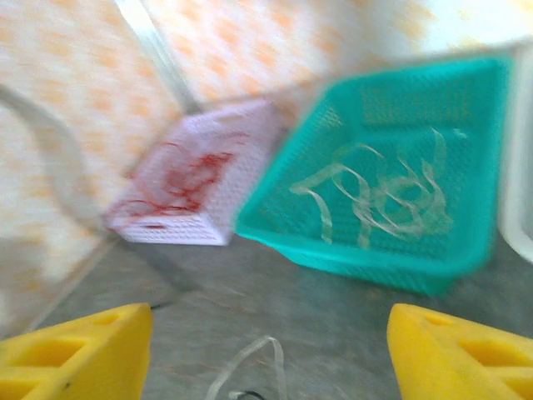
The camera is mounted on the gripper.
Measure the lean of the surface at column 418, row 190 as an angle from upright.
88°
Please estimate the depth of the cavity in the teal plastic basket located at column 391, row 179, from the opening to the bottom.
3.9 in
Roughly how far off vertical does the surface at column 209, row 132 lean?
3°
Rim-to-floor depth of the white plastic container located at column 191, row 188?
3.0 in
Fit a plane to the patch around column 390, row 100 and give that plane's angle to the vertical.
4°
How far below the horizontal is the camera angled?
37°
